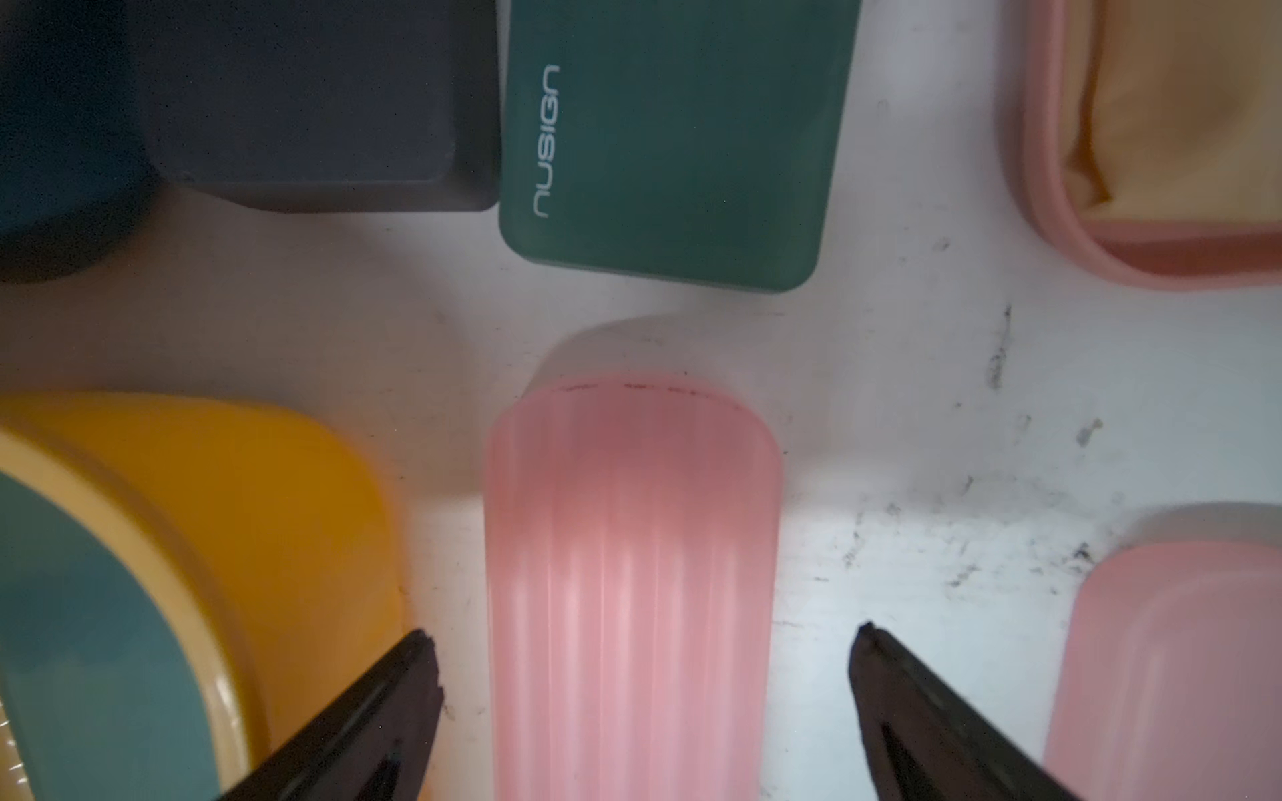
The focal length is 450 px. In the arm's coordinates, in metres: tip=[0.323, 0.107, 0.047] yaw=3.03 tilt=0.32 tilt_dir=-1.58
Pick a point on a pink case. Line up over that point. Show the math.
Pink case: pixel (634, 471)
Where the gripper would land: (648, 587)
Gap right in the image ≈ -0.003 m
Gap up in the image ≈ 0.030 m
Image right, in the arm's axes = (cos(yaw), sin(yaw)) = (cos(3.03), sin(3.03)) = (-0.994, 0.111)
Image up, in the arm's axes = (-sin(yaw), cos(yaw)) = (-0.111, -0.994)
Move = gap right · image right + gap up · image up = -0.003 · (-0.994, 0.111) + 0.030 · (-0.111, -0.994) = (0.000, -0.030) m
Target = tip + move = (0.323, 0.107) + (0.000, -0.030) = (0.323, 0.077) m
Distance to move = √(0.000² + (-0.030)²) = 0.030 m
Lined up before moving (within 0.02 m)? 0.030 ≥ 0.02, so no
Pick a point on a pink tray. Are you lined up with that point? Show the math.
Pink tray: pixel (1142, 254)
Where the gripper would land: (648, 587)
Gap right in the image ≈ 0.117 m
Gap up in the image ≈ 0.080 m
Image right, in the arm's axes = (cos(yaw), sin(yaw)) = (cos(3.03), sin(3.03)) = (-0.994, 0.111)
Image up, in the arm's axes = (-sin(yaw), cos(yaw)) = (-0.111, -0.994)
Move = gap right · image right + gap up · image up = 0.117 · (-0.994, 0.111) + 0.080 · (-0.111, -0.994) = (-0.125, -0.067) m
Target = tip + move = (0.323, 0.107) + (-0.125, -0.067) = (0.198, 0.040) m
Distance to move = √((-0.125)² + (-0.067)²) = 0.142 m
Lined up (within 0.02 m)? 0.142 ≥ 0.02, so no
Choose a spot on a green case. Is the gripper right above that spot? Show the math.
Green case: pixel (674, 109)
Where the gripper would land: (648, 587)
Gap right in the image ≈ 0.005 m
Gap up in the image ≈ 0.104 m
Image right, in the arm's axes = (cos(yaw), sin(yaw)) = (cos(3.03), sin(3.03)) = (-0.994, 0.111)
Image up, in the arm's axes = (-sin(yaw), cos(yaw)) = (-0.111, -0.994)
Move = gap right · image right + gap up · image up = 0.005 · (-0.994, 0.111) + 0.104 · (-0.111, -0.994) = (-0.017, -0.103) m
Target = tip + move = (0.323, 0.107) + (-0.017, -0.103) = (0.306, 0.004) m
Distance to move = √((-0.017)² + (-0.103)²) = 0.104 m
Lined up (within 0.02 m)? 0.104 ≥ 0.02, so no
